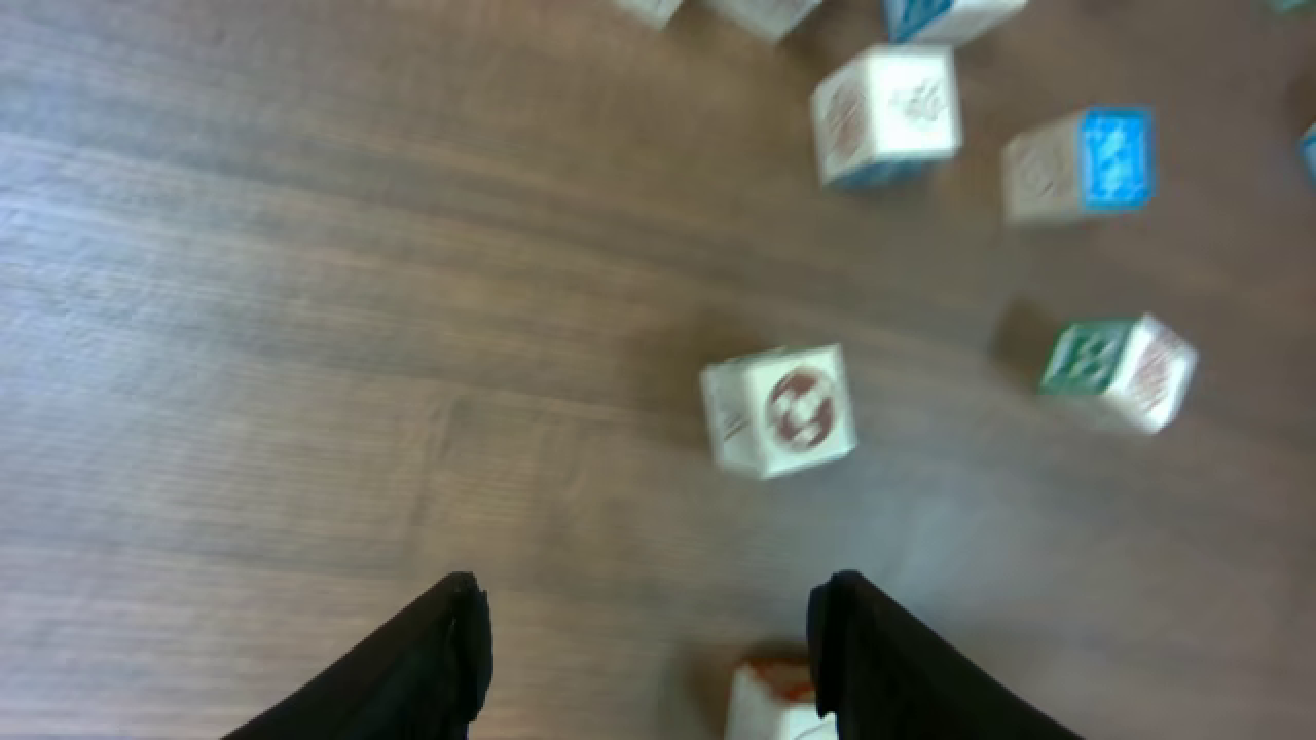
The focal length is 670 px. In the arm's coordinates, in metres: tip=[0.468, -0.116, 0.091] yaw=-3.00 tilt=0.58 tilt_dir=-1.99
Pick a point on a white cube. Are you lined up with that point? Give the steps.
White cube: pixel (1076, 167)
Going straight down, the gripper lands at: (538, 500)
Offset right in the image ≈ 0.167 m
Offset up in the image ≈ 0.104 m
Image right, in the arm's axes = (cos(yaw), sin(yaw)) = (cos(-3.00), sin(-3.00)) = (-0.990, -0.141)
Image up, in the arm's axes = (-sin(yaw), cos(yaw)) = (0.141, -0.990)
Move = offset right · image right + offset up · image up = 0.167 · (-0.990, -0.141) + 0.104 · (0.141, -0.990) = (-0.151, -0.127) m
Goal = tip + move = (0.468, -0.116) + (-0.151, -0.127) = (0.317, -0.243) m
Distance to move = √((-0.151)² + (-0.127)²) = 0.197 m
Lined up (within 0.02 m)? 0.197 ≥ 0.02, so no
